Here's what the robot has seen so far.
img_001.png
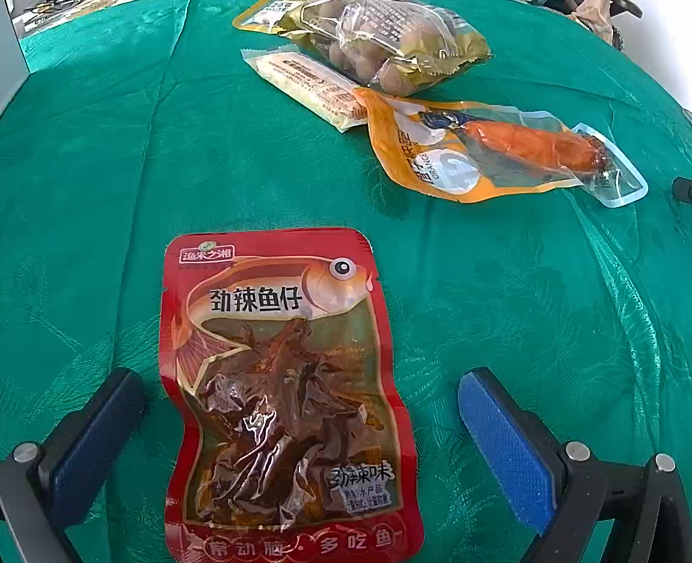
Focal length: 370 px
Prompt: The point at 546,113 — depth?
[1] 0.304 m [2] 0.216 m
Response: 2

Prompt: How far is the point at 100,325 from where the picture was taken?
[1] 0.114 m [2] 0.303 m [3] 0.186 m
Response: 1

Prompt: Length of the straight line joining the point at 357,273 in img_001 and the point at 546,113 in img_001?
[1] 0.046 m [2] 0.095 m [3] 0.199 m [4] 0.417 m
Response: 3

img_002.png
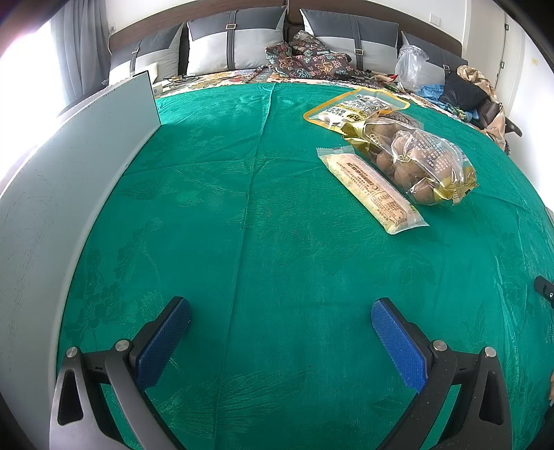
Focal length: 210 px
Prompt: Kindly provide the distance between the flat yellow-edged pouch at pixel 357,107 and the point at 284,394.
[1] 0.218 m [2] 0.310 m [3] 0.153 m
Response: 2

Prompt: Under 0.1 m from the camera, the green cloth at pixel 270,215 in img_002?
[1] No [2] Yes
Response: 1

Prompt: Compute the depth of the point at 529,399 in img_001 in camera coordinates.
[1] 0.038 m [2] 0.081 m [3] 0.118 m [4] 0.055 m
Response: 3

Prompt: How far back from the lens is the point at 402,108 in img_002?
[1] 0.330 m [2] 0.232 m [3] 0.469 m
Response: 2

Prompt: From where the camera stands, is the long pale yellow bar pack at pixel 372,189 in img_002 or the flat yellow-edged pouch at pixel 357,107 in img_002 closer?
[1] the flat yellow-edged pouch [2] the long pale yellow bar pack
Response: 2

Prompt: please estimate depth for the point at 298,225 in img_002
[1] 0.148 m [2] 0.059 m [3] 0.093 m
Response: 1

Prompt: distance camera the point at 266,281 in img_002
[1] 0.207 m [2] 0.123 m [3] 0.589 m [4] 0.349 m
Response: 2

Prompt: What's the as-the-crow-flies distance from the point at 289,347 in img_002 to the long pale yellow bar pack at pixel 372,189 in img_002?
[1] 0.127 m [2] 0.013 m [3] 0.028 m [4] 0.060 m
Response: 1

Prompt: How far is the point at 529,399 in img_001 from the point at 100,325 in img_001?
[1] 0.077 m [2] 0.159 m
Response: 2

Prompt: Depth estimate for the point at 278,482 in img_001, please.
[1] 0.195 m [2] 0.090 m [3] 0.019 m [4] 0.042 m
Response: 2

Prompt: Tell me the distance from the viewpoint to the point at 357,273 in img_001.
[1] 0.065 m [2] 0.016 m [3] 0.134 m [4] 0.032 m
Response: 3

